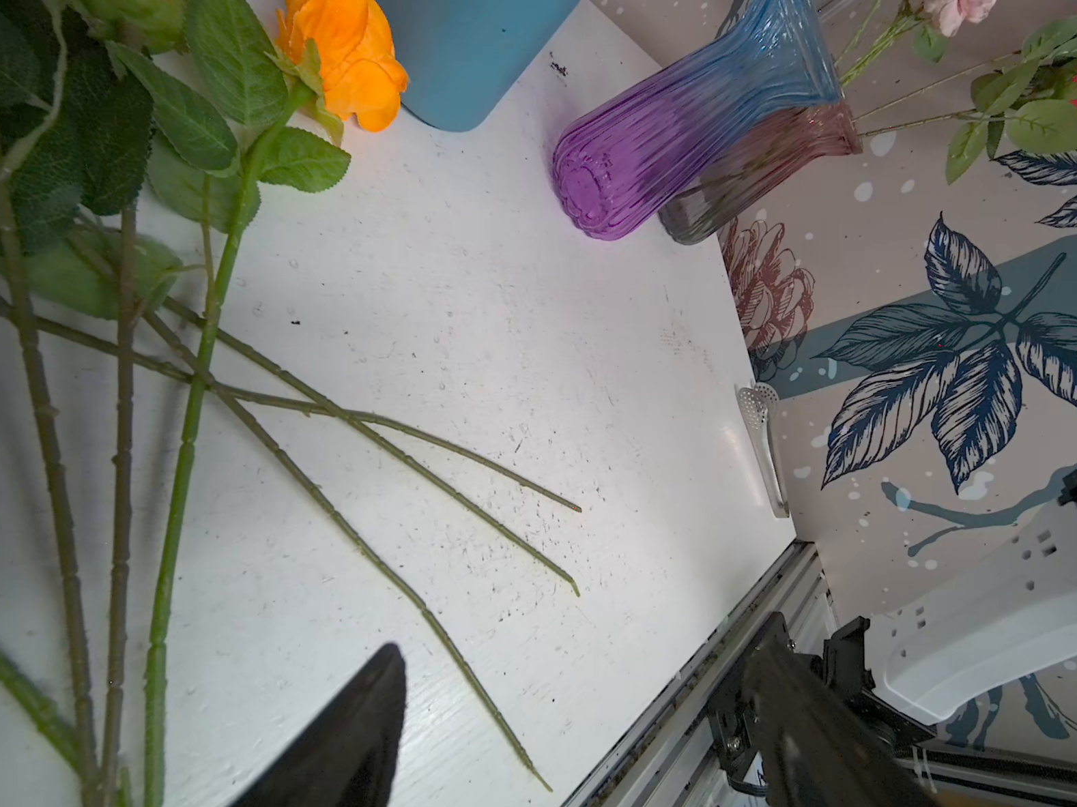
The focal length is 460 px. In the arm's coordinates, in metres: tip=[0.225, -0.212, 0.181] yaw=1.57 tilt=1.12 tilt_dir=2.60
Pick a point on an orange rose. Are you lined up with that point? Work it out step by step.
Orange rose: pixel (364, 78)
Where the gripper would land if it went straight down: (283, 642)
Offset right in the picture: about -0.035 m, ignoring height (the point only appears right of the landing spot because of the viewpoint)
Offset up in the picture: about 0.259 m
Picture right, in the arm's axes = (cos(yaw), sin(yaw)) = (cos(1.57), sin(1.57)) = (0.001, 1.000)
Picture up, in the arm's axes = (-sin(yaw), cos(yaw)) = (-1.000, 0.001)
Move = offset right * picture right + offset up * picture up = -0.035 * (0.001, 1.000) + 0.259 * (-1.000, 0.001) = (-0.259, -0.035) m
New position = tip + move = (0.225, -0.212) + (-0.259, -0.035) = (-0.034, -0.247) m
Distance to move = sqrt((-0.259)^2 + (-0.035)^2) = 0.261 m
Lined up (within 0.02 m)? 0.261 >= 0.02, so no
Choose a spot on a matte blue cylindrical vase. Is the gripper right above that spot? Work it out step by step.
Matte blue cylindrical vase: pixel (465, 43)
Where the gripper would land if it went straight down: (283, 642)
Offset right in the picture: about 0.005 m
Offset up in the picture: about 0.304 m
Picture right, in the arm's axes = (cos(yaw), sin(yaw)) = (cos(1.57), sin(1.57)) = (0.001, 1.000)
Picture up, in the arm's axes = (-sin(yaw), cos(yaw)) = (-1.000, 0.001)
Move = offset right * picture right + offset up * picture up = 0.005 * (0.001, 1.000) + 0.304 * (-1.000, 0.001) = (-0.304, 0.005) m
New position = tip + move = (0.225, -0.212) + (-0.304, 0.005) = (-0.079, -0.207) m
Distance to move = sqrt((-0.304)^2 + 0.005^2) = 0.304 m
Lined up (within 0.02 m)? 0.304 >= 0.02, so no
